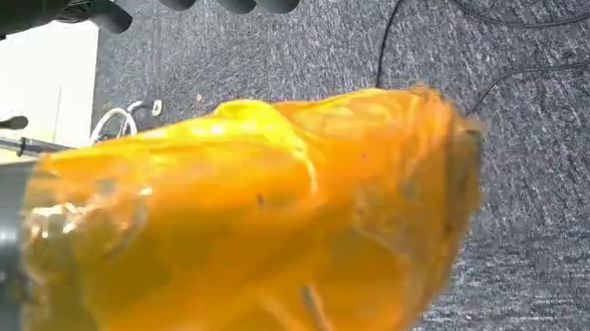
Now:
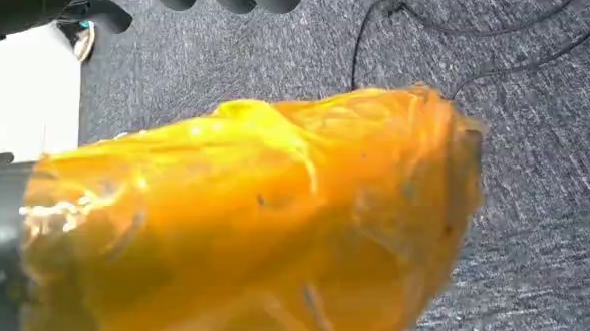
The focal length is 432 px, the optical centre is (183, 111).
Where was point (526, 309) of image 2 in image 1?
[541, 316]
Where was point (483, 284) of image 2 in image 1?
[498, 286]
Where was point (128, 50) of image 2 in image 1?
[148, 16]
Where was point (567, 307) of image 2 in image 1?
[586, 318]
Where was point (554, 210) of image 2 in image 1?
[585, 218]
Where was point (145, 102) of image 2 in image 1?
[162, 71]
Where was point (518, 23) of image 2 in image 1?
[569, 16]
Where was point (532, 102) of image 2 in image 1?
[574, 103]
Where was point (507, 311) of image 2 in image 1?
[521, 316]
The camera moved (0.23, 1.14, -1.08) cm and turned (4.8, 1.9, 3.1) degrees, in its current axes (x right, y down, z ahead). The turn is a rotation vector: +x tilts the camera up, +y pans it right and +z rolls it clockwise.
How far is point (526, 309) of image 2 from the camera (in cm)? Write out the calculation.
In image 1: (541, 316)
Lens distortion: too large to triangulate
Depth ≈ 28.5 cm
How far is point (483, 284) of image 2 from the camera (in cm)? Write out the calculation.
In image 1: (498, 286)
Lens distortion: small
Corrected for the turn = (498, 286) rotated by (-4.8, -1.9, -3.1) degrees = (497, 307)
Shift in y = 307 − 284 = 23 px
Pixels from centre = 307 − 111 = 196 px
Depth = (focal length × move down − pixels from centre × move ahead) / shift = (432 × 1.14 − 196 × (-1.08)) / 23 = (492.48 − (-211.68)) / 23 = 704.16 / 23 = 30.6 cm
